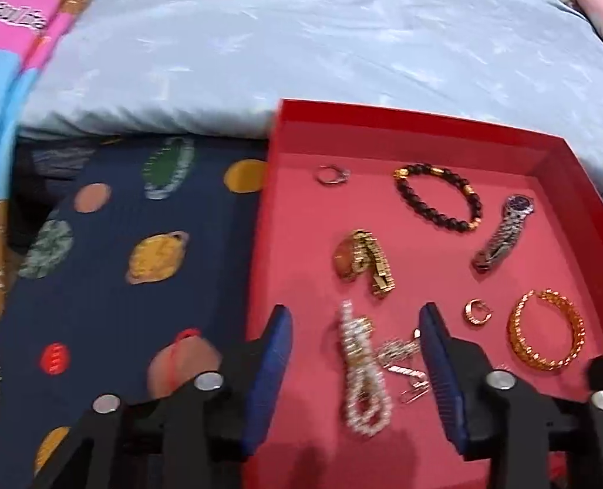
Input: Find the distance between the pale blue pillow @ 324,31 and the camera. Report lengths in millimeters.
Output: About 330 mm from the camera.
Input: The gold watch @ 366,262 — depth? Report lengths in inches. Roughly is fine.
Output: 8 in or so.
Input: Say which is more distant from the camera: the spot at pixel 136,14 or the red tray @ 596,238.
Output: The more distant is the spot at pixel 136,14.
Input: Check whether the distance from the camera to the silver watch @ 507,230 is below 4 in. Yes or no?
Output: No
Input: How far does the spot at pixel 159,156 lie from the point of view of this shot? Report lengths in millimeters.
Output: Approximately 270 mm.
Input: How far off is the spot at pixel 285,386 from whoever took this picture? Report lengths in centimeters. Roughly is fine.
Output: The depth is 17 cm.
